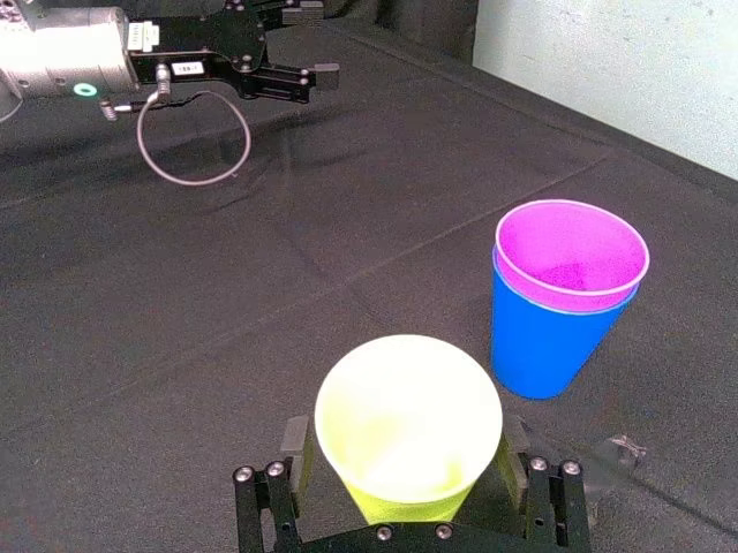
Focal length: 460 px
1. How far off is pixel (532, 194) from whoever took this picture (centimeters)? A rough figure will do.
It's about 39 cm away.
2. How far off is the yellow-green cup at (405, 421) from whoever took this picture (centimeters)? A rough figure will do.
It's about 18 cm away.
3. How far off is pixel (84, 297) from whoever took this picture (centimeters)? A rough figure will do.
It's about 32 cm away.
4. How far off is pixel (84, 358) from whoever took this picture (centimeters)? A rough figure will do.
It's about 28 cm away.
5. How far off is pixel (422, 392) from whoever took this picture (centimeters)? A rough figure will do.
It's about 18 cm away.
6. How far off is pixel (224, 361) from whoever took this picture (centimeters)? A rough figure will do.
It's about 28 cm away.
